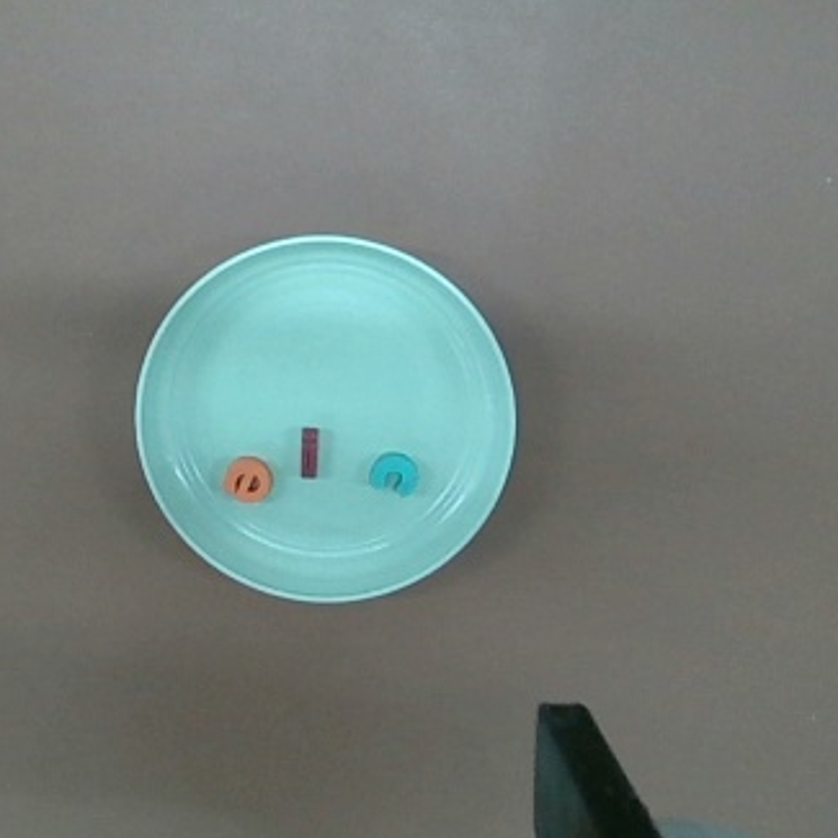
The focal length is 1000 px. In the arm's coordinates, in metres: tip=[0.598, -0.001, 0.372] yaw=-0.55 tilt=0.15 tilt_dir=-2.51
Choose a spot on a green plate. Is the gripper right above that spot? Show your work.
Green plate: at (336, 336)
Going straight down, the gripper lands at: (327, 306)
Offset right in the image ≈ 0.004 m
Offset up in the image ≈ -0.016 m
Image right, in the arm's axes = (cos(yaw), sin(yaw)) = (cos(-0.55), sin(-0.55)) = (0.853, -0.523)
Image up, in the arm's axes = (-sin(yaw), cos(yaw)) = (0.523, 0.853)
Move = offset right × image right + offset up × image up = 0.004 × (0.853, -0.523) + (-0.016) × (0.523, 0.853) = (-0.005, -0.016) m
Target = tip + move = (0.598, -0.001) + (-0.005, -0.016) = (0.593, -0.017) m
Distance to move = √((-0.005)² + (-0.016)²) = 0.017 m
Lined up (within 0.02 m)? 0.017 < 0.02, so yes
